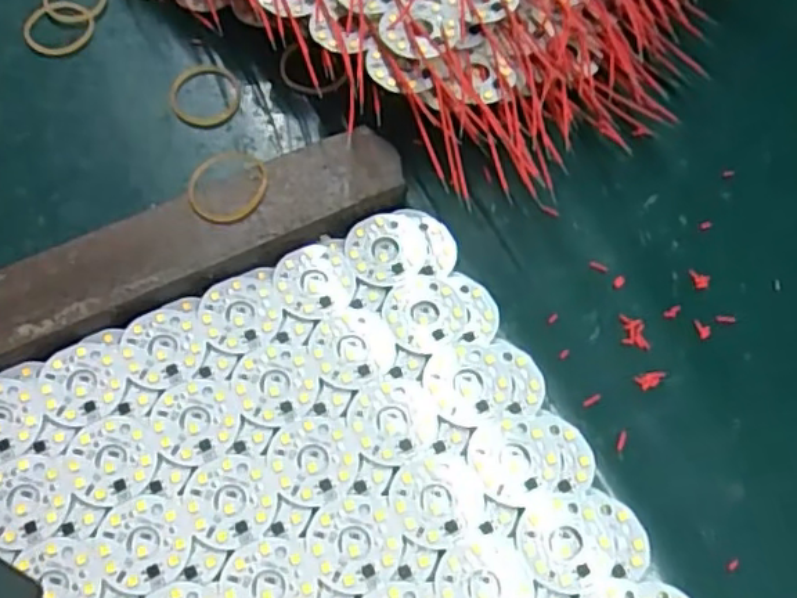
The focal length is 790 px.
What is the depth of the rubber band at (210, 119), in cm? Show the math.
Edges: (168, 95), (241, 95)
True span: about 3.2 cm
Span in the image = 241 - 168 = 73 px
Distance = focal length * true span / span in the image = 790 * 3.2 / 73 = 34.6 cm
